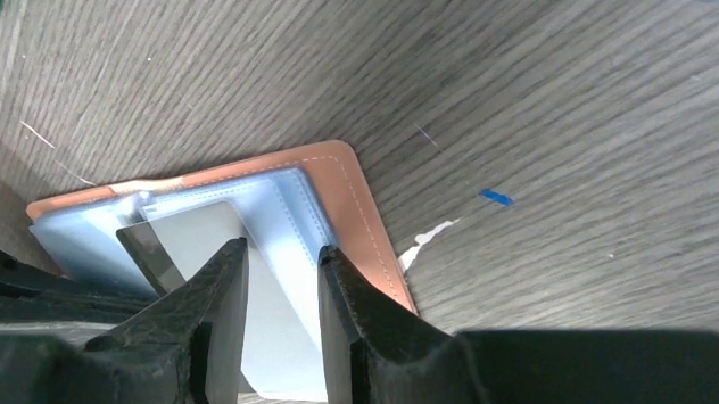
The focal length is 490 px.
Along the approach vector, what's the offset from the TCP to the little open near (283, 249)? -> 0.008m
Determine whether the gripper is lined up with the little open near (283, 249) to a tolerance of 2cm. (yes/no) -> Yes
